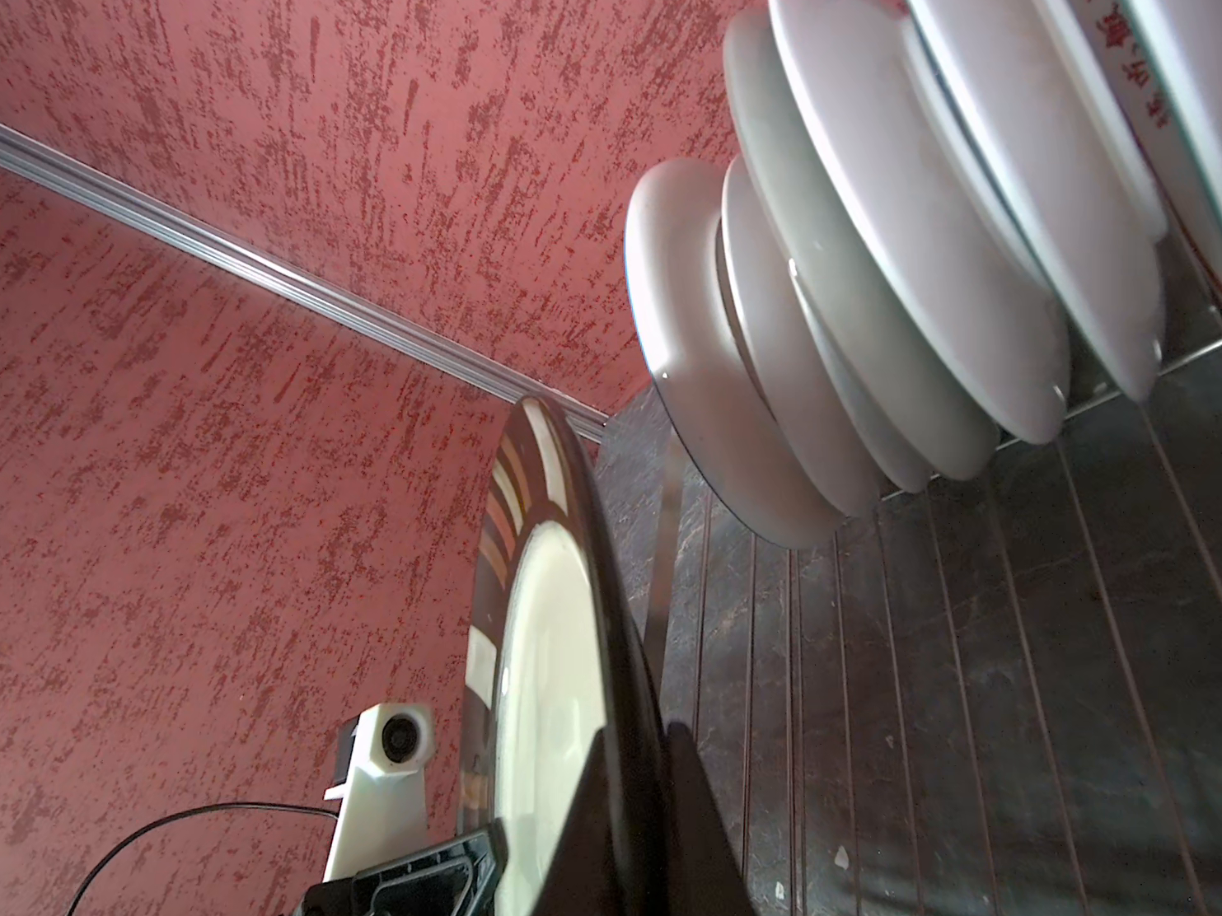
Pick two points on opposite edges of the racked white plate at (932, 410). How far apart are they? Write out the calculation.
Actual size ≈ 16.8 cm
Edge pixels: (724, 42), (965, 479)
Apparent size = √((965 - 724)² + (479 - 42)²) = 499 px
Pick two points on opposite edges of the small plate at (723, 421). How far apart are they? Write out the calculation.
Actual size ≈ 17.0 cm
Edge pixels: (649, 170), (782, 545)
Apparent size = √((782 - 649)² + (545 - 170)²) = 398 px
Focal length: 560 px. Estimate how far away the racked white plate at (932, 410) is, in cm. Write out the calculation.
Distance = focal length × actual size / apparent size = 560 × 16.8 / 499 = 18.9 cm
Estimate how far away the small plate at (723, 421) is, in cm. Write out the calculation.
Distance = focal length × actual size / apparent size = 560 × 17.0 / 398 = 23.9 cm
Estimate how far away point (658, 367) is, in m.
0.226
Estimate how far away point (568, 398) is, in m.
0.933
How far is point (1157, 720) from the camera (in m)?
0.191
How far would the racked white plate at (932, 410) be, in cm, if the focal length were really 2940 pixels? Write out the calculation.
Distance = focal length × actual size / apparent size = 2940 × 16.8 / 499 = 99.0 cm
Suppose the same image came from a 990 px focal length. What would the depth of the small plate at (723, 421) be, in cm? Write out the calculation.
Distance = focal length × actual size / apparent size = 990 × 17.0 / 398 = 42.3 cm
